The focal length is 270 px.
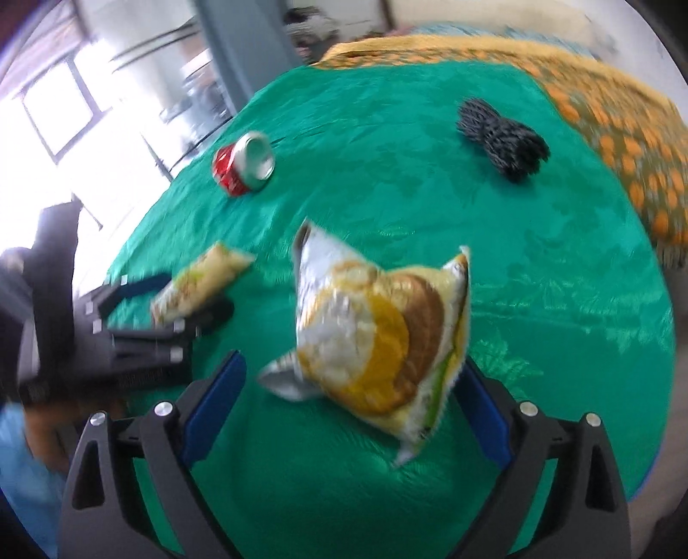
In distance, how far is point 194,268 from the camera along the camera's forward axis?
17.0 cm

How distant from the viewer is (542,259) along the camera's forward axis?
0.126 meters

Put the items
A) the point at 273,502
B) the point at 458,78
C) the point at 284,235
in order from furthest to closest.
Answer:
1. the point at 458,78
2. the point at 284,235
3. the point at 273,502

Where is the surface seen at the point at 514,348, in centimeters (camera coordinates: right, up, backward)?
(8.2, -3.1, -10.6)

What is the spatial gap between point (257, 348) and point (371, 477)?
9.4 cm

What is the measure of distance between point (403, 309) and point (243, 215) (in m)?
0.209

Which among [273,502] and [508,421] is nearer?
[508,421]

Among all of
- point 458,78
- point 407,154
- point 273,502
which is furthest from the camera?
point 458,78

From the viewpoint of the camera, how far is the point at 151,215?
342mm

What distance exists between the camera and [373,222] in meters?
0.180

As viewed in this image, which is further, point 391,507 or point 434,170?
point 434,170

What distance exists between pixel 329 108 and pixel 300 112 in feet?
0.195

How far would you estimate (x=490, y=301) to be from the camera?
4.86 inches

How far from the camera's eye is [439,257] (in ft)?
0.488

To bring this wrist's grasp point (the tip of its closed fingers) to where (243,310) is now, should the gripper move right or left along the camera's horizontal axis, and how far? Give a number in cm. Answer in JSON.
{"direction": "left", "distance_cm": 6.7}

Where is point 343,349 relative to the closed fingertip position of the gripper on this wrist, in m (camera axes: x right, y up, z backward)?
(-0.001, 0.015, 0.043)

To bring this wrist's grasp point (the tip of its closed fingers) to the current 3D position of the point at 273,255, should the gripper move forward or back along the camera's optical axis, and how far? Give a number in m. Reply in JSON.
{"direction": "forward", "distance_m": 0.058}

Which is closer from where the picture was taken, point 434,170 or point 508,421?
point 508,421

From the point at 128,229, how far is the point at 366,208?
2.847 meters

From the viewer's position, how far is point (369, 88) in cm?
38.8

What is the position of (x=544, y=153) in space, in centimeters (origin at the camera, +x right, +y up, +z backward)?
(14.7, 9.6, -13.3)

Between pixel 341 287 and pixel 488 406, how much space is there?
0.066m

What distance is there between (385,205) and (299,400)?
0.472 ft

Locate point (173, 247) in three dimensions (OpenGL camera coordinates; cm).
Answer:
(-19.1, 4.2, -25.0)

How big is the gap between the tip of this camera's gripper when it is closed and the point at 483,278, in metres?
0.086

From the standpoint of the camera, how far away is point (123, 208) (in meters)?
2.048

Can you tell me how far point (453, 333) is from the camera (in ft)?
0.265
